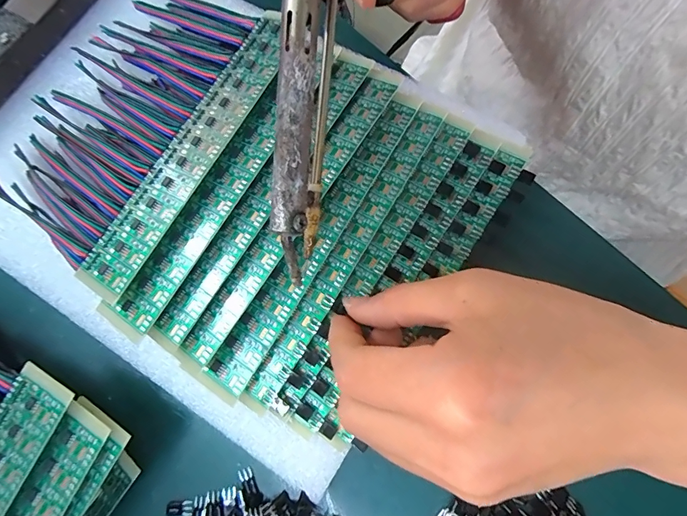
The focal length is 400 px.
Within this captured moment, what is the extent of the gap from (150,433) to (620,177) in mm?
319

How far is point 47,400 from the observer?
0.167 m

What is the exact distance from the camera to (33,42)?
23.7 centimetres

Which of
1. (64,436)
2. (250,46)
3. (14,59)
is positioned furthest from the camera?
(14,59)

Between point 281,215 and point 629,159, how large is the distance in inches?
8.93

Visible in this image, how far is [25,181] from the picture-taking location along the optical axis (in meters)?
0.219

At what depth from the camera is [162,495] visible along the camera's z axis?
0.190 meters

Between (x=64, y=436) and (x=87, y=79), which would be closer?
(x=64, y=436)

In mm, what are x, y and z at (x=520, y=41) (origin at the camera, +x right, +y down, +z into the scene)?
(122, -150, 274)

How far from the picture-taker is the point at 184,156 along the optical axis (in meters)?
0.191

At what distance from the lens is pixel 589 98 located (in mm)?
238

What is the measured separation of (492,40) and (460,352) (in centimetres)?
31.8

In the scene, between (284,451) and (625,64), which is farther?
(625,64)

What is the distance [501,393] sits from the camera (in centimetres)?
10.4

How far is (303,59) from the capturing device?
0.136 metres

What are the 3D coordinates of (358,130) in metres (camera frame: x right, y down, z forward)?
(0.007, -0.061, 0.190)

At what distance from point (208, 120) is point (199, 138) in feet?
0.034

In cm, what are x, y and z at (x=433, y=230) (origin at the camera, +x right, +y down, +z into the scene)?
(4.3, -1.3, 19.1)

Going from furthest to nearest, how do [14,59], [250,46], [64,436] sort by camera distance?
[14,59] > [250,46] > [64,436]

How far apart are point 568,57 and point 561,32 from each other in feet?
0.046

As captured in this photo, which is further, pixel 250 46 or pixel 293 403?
pixel 250 46

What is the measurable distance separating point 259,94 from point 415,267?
11.1 centimetres

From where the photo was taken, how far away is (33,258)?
0.704 feet
